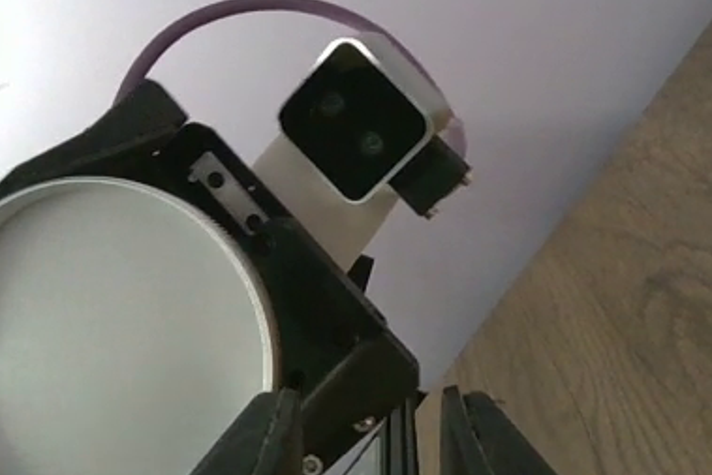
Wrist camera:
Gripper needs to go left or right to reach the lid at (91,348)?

left

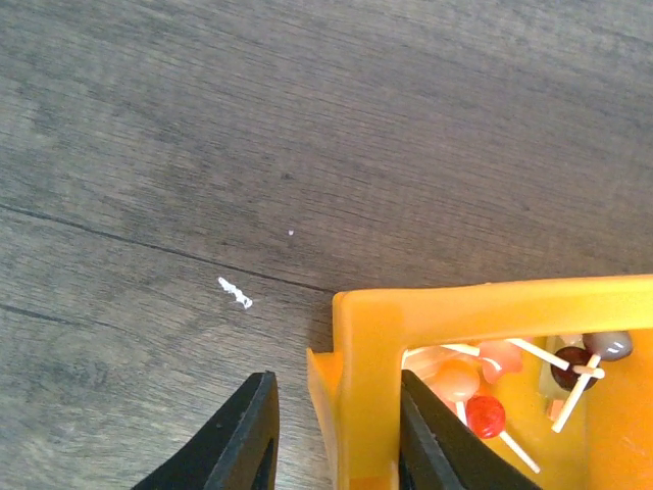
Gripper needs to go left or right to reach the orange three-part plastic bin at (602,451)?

right

